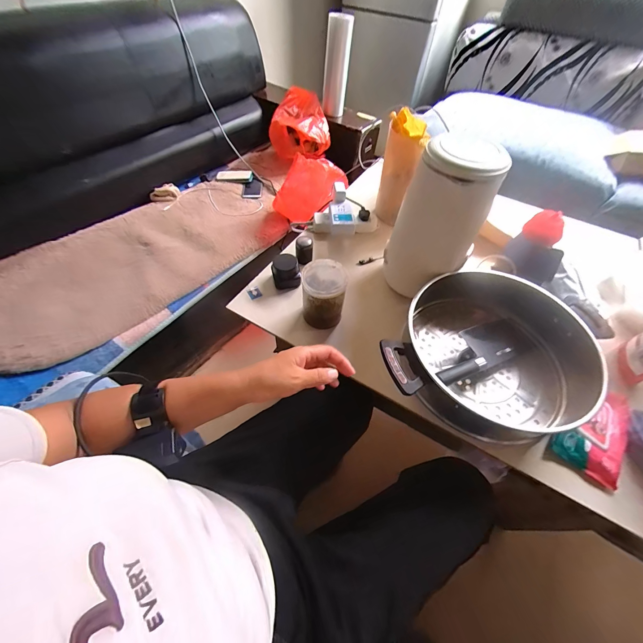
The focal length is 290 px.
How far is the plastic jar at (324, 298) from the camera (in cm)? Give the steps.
Edge pixels: (324, 258), (324, 329)
Physical size ≈ 14.1 cm
Size in the image = 329 − 258 = 71 px
Distance from the camera = focal length × physical size ÷ size in the image = 290 × 14.1 ÷ 71 = 57.6 cm
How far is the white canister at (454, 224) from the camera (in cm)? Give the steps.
Edge pixels: (477, 136), (404, 296)
Physical size ≈ 33.4 cm
Size in the image = √((477 − 404)² + (296 − 136)²) = 176 px
Distance from the camera = focal length × physical size ÷ size in the image = 290 × 33.4 ÷ 176 = 55.0 cm
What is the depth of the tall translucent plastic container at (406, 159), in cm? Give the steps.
Edge pixels: (409, 108), (390, 226)
Physical size ≈ 29.6 cm
Size in the image = √((409 − 390)² + (226 − 108)²) = 120 px
Distance from the camera = focal length × physical size ÷ size in the image = 290 × 29.6 ÷ 120 = 71.5 cm
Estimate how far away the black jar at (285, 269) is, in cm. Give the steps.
Edge pixels: (285, 253), (285, 290)
Physical size ≈ 8.3 cm
Size in the image = 290 − 253 = 37 px
Distance from the camera = focal length × physical size ÷ size in the image = 290 × 8.3 ÷ 37 = 65.1 cm
